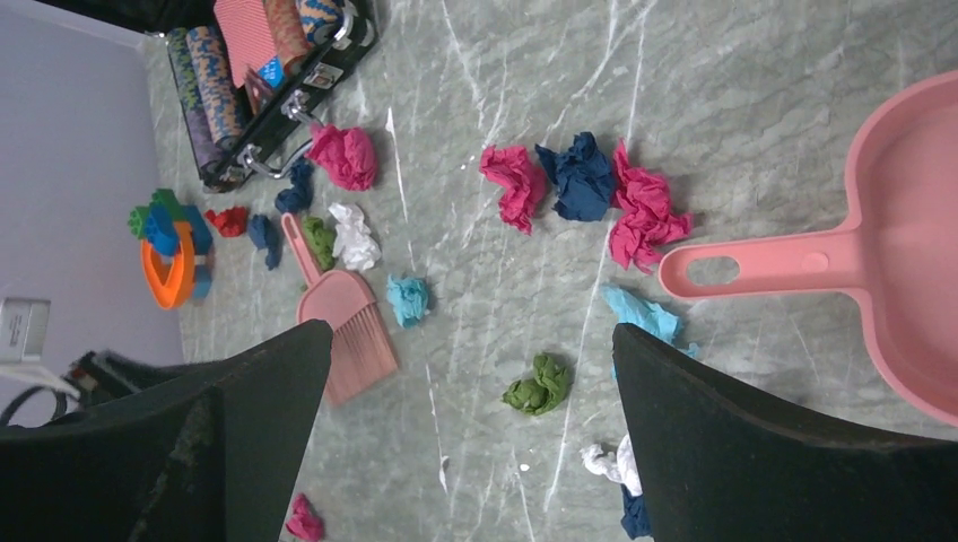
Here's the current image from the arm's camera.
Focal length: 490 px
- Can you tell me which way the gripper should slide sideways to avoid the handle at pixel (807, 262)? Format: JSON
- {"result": "left"}
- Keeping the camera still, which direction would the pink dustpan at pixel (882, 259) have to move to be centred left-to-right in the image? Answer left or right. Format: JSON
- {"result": "left"}
